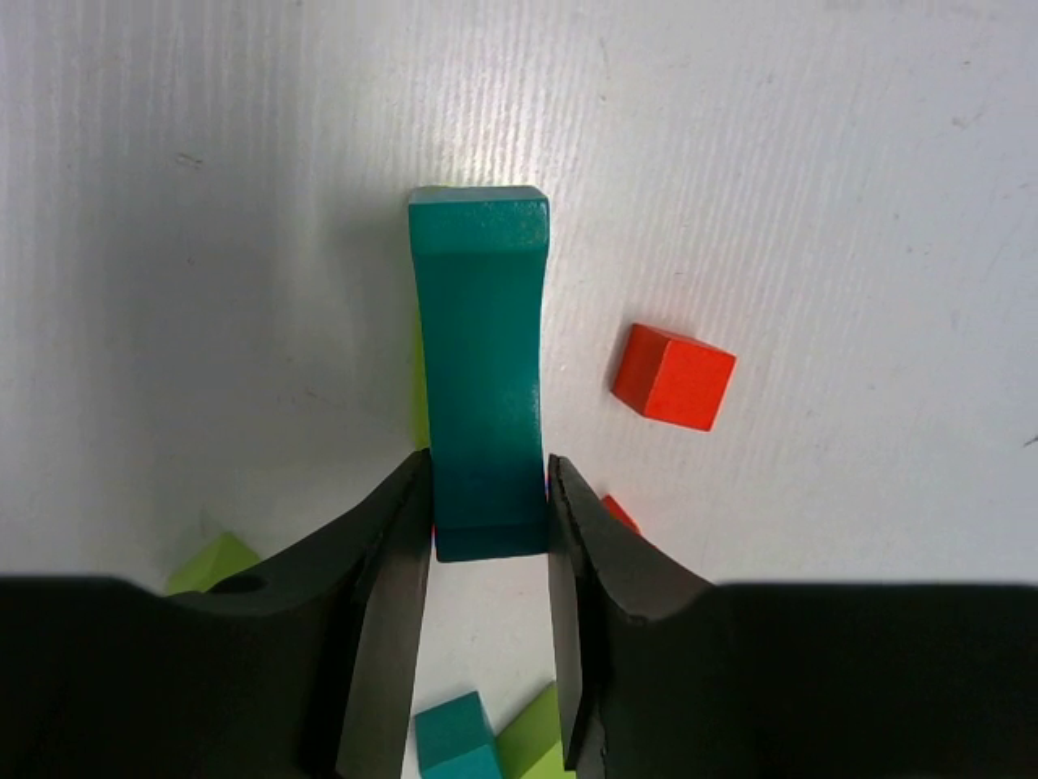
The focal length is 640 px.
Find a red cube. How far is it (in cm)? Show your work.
Location: (672, 377)
Endpoints: (622, 362), (722, 395)
Apparent size = √((722 - 622)² + (395 - 362)²) = 105 px
Real size ≈ 3.3 cm
Depth = focal length × real size / apparent size = 640 × 3.3 / 105 = 20.1 cm
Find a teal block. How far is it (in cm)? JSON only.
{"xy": [477, 239], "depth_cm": 11.9}
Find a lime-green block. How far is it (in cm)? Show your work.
Location: (224, 559)
Endpoints: (166, 588), (246, 545)
Apparent size = √((246 - 166)² + (588 - 545)²) = 91 px
Real size ≈ 2.6 cm
Depth = focal length × real size / apparent size = 640 × 2.6 / 91 = 18.3 cm
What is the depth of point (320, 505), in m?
0.200
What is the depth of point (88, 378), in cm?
17.3
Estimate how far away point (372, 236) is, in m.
0.180
